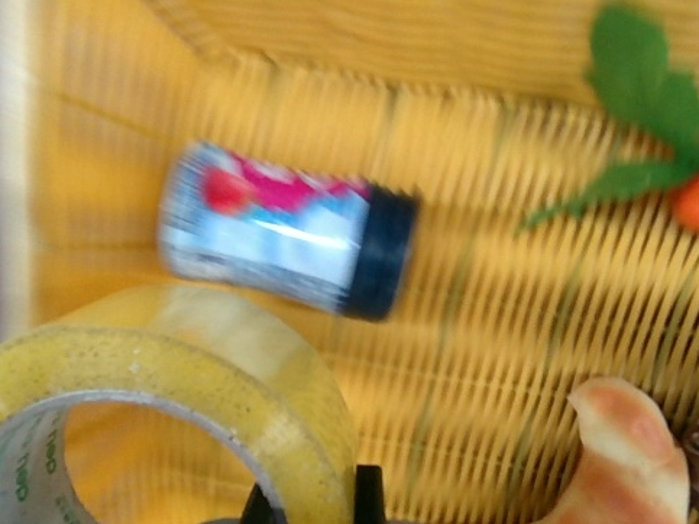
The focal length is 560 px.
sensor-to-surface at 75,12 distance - 6.8 inches
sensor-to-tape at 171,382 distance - 4.5 inches
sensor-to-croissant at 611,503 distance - 8.1 inches
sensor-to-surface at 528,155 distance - 8.4 inches
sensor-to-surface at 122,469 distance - 9.2 inches
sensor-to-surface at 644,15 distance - 6.3 inches
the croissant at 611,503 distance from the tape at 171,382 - 7.0 inches
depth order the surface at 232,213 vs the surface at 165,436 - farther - the surface at 165,436
